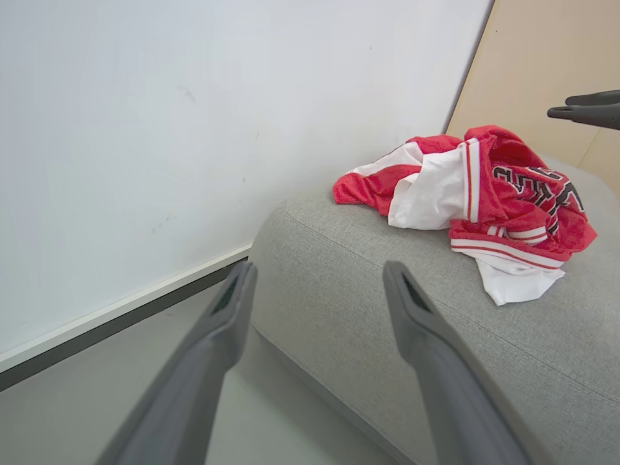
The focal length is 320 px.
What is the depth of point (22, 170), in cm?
38.8
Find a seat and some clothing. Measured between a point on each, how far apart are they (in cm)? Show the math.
Seat: pixel (479, 336), depth ≈ 33.6 cm
Clothing: pixel (479, 194), depth ≈ 36.1 cm
Difference across the image ≈ 15.8 cm
Depth difference = 36.1 - 33.6 = 2.5 cm
Distance = √(difference across the image² + depth difference²) = √(15.8² + 2.5²) = 16.0 cm
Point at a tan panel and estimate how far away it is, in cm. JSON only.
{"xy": [608, 64], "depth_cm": 105.3}
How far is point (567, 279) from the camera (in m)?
0.377
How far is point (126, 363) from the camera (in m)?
0.571
